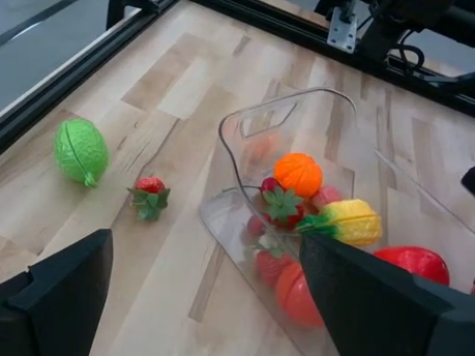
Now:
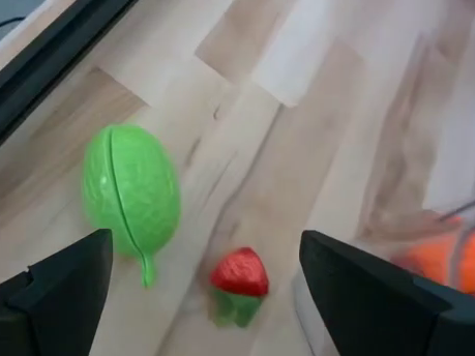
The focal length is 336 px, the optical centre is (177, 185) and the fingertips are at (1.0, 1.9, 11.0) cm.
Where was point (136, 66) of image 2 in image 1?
[86, 107]
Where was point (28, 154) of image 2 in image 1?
[25, 149]
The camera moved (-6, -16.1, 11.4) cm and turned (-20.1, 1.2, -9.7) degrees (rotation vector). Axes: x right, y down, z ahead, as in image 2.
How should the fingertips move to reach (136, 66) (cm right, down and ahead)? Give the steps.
In image 1: (86, 107)
Lens distortion: small
With the camera's turn undone = (86, 107) rotated by (20.1, -1.2, 9.7) degrees = (90, -54)
Shift in y = -54 − 66 = -120 px
Pixels from centre = -54 − 185 = -239 px
Depth = (focal length × move down − pixels from centre × move ahead) ÷ shift = (336 × (-16.1) − (-239) × 11.4) ÷ (-120) = (-5409.6 − (-2724.6)) ÷ (-120) = -2685 ÷ (-120) = 22.4 cm
Right of the camera = (x − centre x) × depth ÷ focal length = (136 − 177) × 22.4 ÷ 336 = -2.7 cm
Down from the camera = (y − centre y) × depth ÷ focal length = (66 − 185) × 22.4 ÷ 336 = -7.9 cm
Offset = (right, down, depth) − fingertips = (-2.7, -7.9, 22.4) − (1.0, 1.9, 11.0) = (-3.7, -9.8, 11.4) cm
Would closing now pinch that exact spot? no
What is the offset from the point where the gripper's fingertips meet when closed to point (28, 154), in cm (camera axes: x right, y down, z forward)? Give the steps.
In image 1: (25, 149)
Lens distortion: small
With the camera's turn undone = (25, 149) rotated by (20.1, -1.2, 9.7) degrees = (17, -12)
Shift in y = -12 − 154 = -166 px
Pixels from centre = -12 − 185 = -197 px
Depth = (focal length × move down − pixels from centre × move ahead) ÷ shift = (336 × (-16.1) − (-197) × 11.4) ÷ (-166) = (-5409.6 − (-2245.8)) ÷ (-166) = -3163.8 ÷ (-166) = 19.1 cm
Right of the camera = (x − centre x) × depth ÷ focal length = (28 − 177) × 19.1 ÷ 336 = -8.5 cm
Down from the camera = (y − centre y) × depth ÷ focal length = (154 − 185) × 19.1 ÷ 336 = -1.8 cm
Offset = (right, down, depth) − fingertips = (-8.5, -1.8, 19.1) − (1.0, 1.9, 11.0) = (-9.5, -3.7, 8.1) cm
Would closing now pinch that exact spot? no
